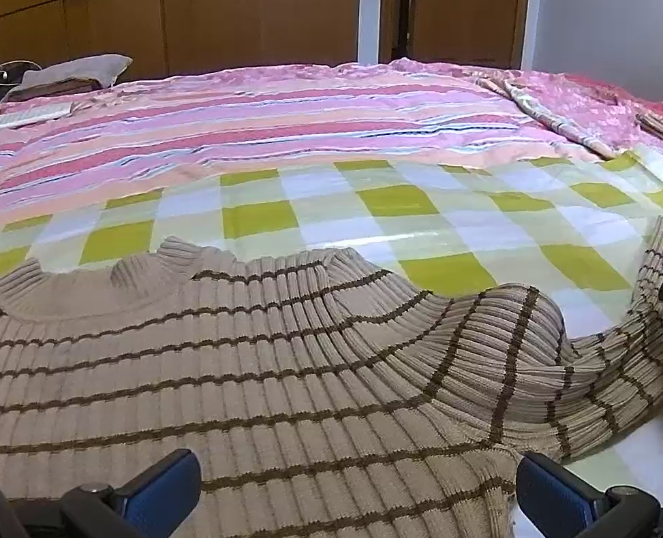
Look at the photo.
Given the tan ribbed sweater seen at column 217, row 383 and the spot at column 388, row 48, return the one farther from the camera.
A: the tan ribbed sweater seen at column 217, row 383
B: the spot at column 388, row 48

B

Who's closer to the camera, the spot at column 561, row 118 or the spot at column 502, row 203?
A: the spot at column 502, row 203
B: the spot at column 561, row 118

A

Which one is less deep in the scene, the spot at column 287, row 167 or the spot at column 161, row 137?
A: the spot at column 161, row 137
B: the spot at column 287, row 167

B

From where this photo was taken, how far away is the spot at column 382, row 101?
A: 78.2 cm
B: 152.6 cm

A

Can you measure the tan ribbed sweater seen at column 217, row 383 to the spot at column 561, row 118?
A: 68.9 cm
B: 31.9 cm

A

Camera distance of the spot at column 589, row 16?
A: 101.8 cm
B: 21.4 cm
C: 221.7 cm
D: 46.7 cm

C

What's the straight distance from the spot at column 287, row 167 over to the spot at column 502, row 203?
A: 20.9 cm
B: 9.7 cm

A

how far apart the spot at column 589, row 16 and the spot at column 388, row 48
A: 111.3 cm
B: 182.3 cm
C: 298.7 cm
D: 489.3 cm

A

